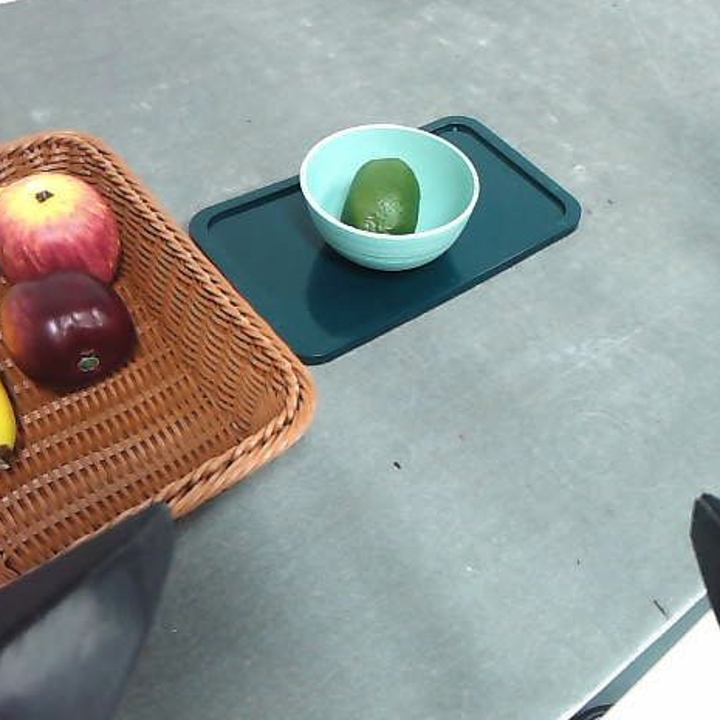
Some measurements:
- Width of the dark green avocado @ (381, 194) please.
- Approx. 4.9 centimeters.
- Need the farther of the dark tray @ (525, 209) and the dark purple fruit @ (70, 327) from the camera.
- The dark tray.
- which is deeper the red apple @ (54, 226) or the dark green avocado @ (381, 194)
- The dark green avocado.
